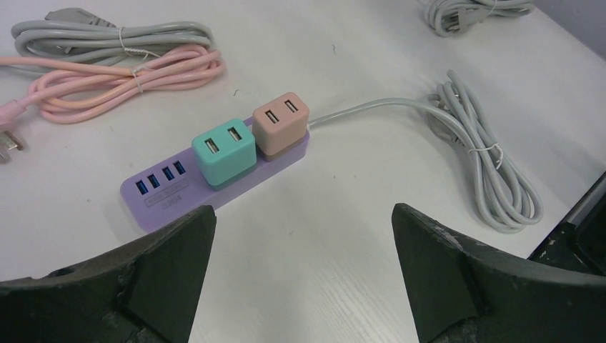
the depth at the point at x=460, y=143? 341 mm
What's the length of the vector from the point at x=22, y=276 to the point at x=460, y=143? 410 mm
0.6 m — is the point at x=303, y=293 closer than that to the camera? Yep
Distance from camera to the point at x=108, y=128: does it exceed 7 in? Yep
